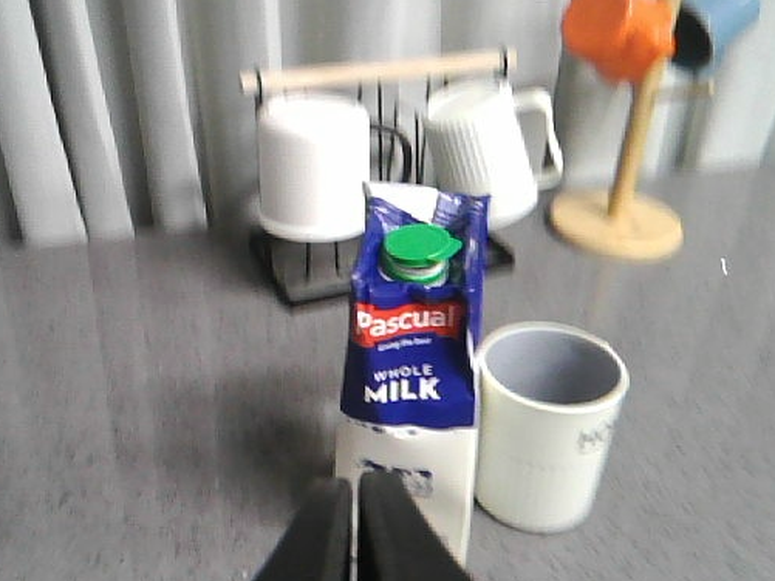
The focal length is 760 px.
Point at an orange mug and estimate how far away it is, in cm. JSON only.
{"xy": [619, 33], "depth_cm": 64.9}
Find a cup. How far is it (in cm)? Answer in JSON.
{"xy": [554, 382], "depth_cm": 48.3}
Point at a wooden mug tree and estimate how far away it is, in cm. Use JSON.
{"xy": [619, 223], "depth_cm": 76.6}
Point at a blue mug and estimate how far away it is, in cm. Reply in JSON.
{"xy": [709, 25], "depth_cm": 68.4}
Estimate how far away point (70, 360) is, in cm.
57.1
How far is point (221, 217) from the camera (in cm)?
77.4
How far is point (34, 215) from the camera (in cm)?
70.7
